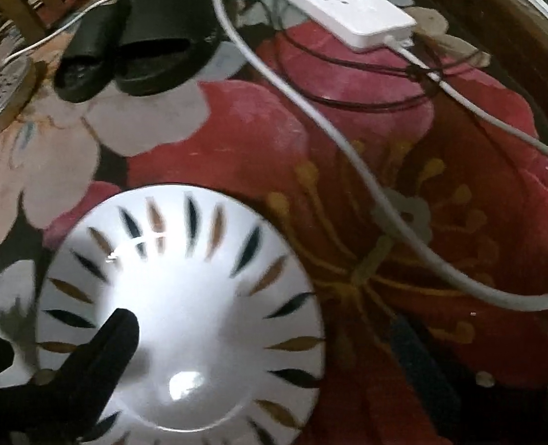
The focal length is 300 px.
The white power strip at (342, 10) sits 9.7 inches from the camera.
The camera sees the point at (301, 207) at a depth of 8.1 inches.
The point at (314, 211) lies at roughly 8.1 inches from the camera.
